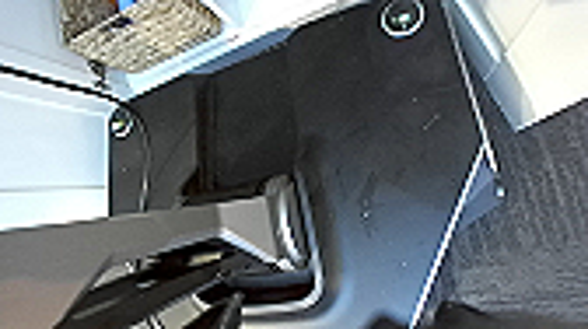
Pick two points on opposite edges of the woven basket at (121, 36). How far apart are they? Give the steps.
True span ≈ 34.8 cm
Edges: (64, 36), (211, 36)
Span in the image = 211 − 64 = 147 px
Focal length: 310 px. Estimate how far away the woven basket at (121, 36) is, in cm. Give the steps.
Distance = focal length × true span ÷ span in the image = 310 × 34.8 ÷ 147 = 73.4 cm
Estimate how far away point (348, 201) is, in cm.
41.4
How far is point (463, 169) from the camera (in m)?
0.368
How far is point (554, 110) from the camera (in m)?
0.383
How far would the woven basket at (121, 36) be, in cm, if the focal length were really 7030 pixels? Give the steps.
Distance = focal length × true span ÷ span in the image = 7030 × 34.8 ÷ 147 = 1664.2 cm
